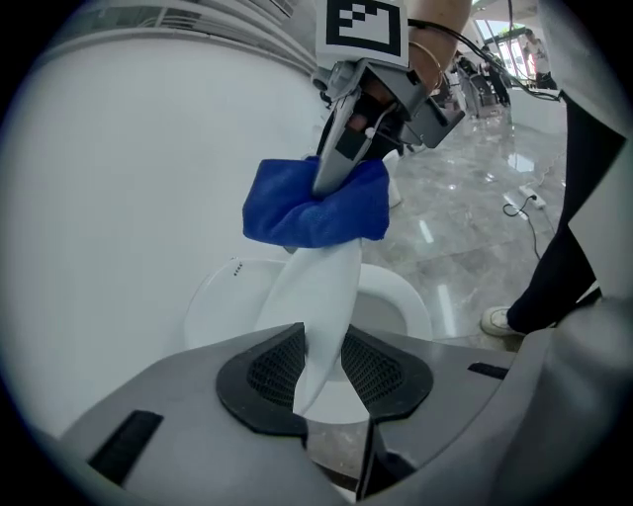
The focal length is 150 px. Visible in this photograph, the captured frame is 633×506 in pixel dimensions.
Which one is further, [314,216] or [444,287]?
[444,287]

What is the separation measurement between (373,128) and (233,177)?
994mm

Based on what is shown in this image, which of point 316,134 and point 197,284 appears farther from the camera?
point 316,134

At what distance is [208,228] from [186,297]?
346 mm

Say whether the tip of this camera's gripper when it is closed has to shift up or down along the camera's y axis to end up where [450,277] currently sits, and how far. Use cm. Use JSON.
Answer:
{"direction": "down", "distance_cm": 6.5}

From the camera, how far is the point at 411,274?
696 mm

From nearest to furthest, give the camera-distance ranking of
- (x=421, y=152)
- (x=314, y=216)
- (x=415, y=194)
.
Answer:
1. (x=314, y=216)
2. (x=415, y=194)
3. (x=421, y=152)

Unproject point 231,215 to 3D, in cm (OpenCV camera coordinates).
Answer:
(-51.1, -20.8, 77.1)

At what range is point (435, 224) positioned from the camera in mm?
791

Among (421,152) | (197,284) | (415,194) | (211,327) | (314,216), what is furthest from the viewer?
(421,152)

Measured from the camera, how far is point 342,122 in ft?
0.32

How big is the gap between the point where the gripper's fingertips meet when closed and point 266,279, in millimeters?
452

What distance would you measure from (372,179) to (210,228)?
803 mm

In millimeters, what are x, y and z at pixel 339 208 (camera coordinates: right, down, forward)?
(16, -39, 128)

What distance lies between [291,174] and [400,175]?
1695 mm

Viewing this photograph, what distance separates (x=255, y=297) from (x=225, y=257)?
0.38 m

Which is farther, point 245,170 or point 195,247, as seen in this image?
point 245,170

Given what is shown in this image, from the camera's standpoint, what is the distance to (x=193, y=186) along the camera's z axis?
0.59 m

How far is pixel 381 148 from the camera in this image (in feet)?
0.44

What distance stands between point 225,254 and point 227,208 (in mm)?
271

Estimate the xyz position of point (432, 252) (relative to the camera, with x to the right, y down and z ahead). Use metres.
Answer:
(0.602, 0.002, 0.699)

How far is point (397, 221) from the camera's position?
3.245 feet

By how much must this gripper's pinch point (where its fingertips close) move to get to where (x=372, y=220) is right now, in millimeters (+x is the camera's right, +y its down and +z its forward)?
(38, -82, 20)

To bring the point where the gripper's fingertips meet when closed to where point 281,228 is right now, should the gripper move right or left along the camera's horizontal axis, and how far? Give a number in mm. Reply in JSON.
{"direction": "left", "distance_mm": 45}

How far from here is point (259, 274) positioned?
19.73 inches

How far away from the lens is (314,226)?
0.426ft

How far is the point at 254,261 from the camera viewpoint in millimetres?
502
